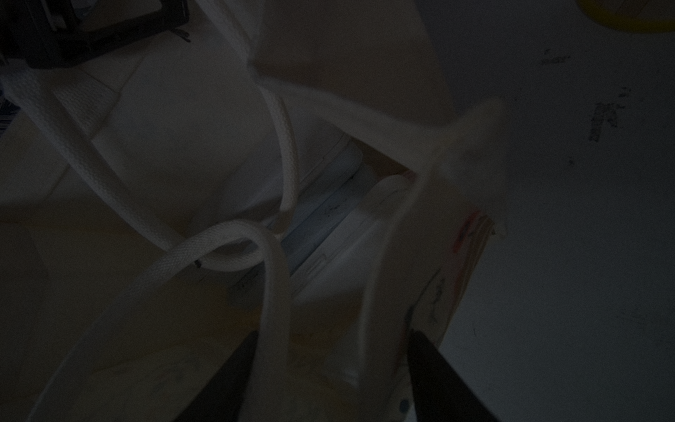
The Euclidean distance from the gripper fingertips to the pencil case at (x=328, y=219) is 120 mm.
